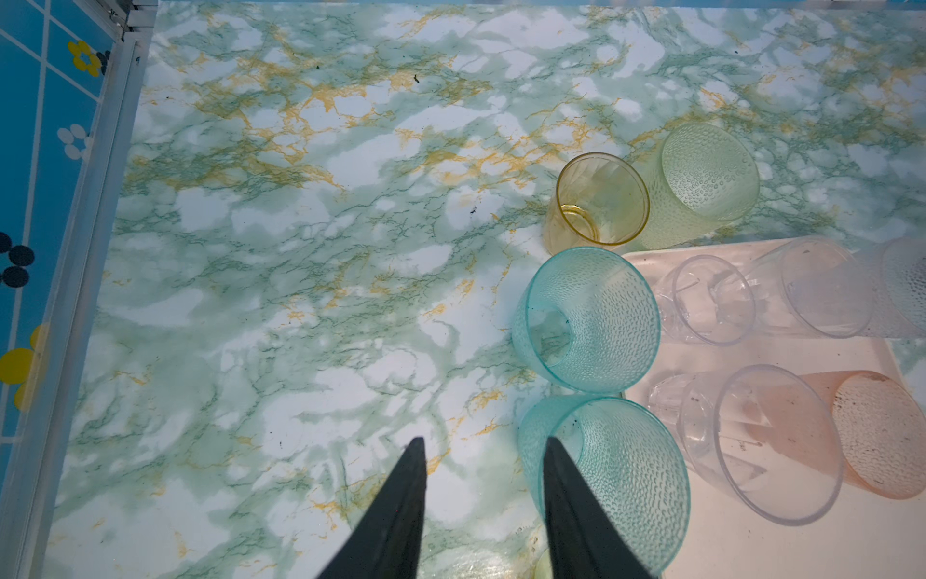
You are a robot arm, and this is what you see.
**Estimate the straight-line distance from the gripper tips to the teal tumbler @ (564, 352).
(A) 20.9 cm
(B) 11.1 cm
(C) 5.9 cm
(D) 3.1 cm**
(A) 20.9 cm

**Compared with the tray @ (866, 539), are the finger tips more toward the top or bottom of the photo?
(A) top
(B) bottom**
(A) top

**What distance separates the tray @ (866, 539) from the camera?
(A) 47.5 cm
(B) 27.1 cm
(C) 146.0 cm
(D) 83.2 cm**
(B) 27.1 cm

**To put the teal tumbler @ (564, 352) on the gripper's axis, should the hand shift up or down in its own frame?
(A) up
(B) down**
(B) down

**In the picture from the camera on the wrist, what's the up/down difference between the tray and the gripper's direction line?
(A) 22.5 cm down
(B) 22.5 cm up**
(A) 22.5 cm down

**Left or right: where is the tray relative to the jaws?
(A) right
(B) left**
(A) right

